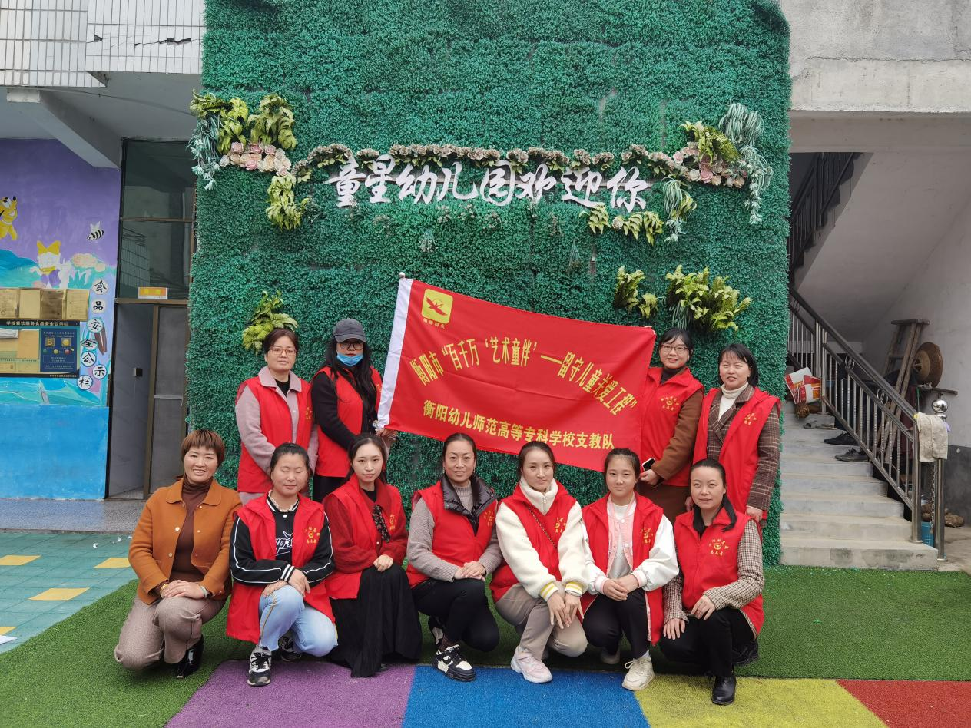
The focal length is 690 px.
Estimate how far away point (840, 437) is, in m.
6.383
